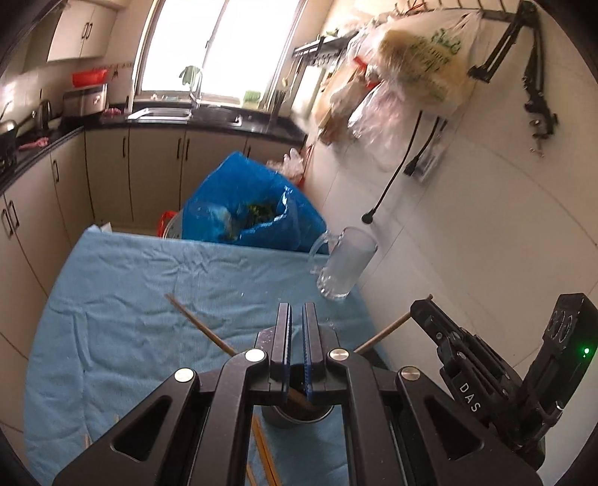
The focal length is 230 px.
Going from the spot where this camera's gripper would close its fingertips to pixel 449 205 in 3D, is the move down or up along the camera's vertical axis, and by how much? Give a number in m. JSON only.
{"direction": "up", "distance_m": 0.137}

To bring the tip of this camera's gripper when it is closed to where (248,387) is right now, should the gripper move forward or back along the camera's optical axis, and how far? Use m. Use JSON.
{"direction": "back", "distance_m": 0.064}

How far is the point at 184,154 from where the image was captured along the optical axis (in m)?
1.15

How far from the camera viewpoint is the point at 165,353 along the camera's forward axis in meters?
0.29

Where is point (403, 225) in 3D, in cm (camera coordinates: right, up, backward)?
(28.8, 6.5, -57.1)

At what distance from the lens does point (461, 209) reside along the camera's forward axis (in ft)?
1.33

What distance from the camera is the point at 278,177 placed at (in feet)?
2.47

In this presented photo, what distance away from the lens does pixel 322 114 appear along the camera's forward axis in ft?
2.76

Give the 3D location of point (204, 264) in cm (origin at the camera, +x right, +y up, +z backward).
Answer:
(-19.8, -3.0, -46.3)

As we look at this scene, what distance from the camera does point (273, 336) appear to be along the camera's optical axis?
3.75 inches

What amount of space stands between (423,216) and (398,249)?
0.12 metres

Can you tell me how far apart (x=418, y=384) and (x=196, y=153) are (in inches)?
55.82

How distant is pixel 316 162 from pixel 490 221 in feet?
3.03

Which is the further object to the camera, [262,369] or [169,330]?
[169,330]

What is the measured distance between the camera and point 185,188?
1300mm

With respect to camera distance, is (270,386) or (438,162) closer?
(270,386)

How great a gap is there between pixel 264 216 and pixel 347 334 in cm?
51.2

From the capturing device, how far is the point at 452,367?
9.8 centimetres

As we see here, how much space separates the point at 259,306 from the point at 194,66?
62.48 inches

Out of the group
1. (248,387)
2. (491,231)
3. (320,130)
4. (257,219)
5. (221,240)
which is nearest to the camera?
(248,387)

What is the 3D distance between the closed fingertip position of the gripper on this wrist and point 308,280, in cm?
40.4

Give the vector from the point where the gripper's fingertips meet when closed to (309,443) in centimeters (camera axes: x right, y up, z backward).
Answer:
(1.9, -25.9, -12.6)

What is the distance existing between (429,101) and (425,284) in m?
0.43

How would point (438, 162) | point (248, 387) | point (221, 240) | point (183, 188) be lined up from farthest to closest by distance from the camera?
point (183, 188), point (221, 240), point (438, 162), point (248, 387)

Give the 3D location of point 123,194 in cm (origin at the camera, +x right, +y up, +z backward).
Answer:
(-116.1, 36.9, -118.3)

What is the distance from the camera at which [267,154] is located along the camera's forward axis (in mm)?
1297

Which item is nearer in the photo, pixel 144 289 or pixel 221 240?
pixel 144 289
